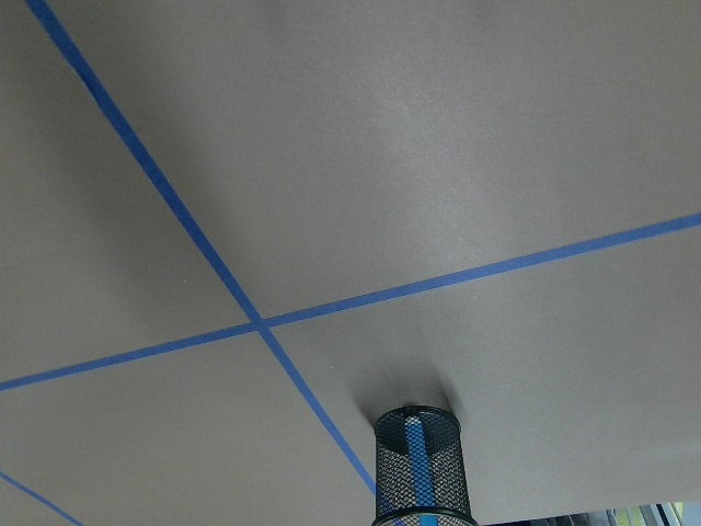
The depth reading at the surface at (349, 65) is 27 cm.
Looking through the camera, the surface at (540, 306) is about 37 cm away.
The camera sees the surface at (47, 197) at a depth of 33 cm.
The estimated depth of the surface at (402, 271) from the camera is 36 cm.
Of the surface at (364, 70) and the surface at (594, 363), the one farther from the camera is the surface at (594, 363).
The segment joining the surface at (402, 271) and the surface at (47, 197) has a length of 24 cm.
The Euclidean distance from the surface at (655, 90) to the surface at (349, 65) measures 16 cm.
